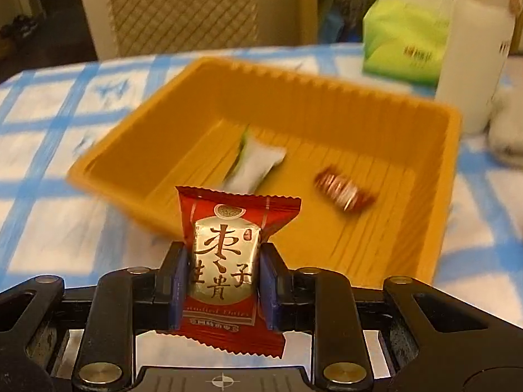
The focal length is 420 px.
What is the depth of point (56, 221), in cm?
36.6
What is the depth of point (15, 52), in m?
2.60
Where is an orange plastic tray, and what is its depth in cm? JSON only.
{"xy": [395, 143], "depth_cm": 36.3}
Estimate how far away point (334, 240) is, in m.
0.32
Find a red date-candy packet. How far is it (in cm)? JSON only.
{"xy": [224, 228], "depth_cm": 14.1}
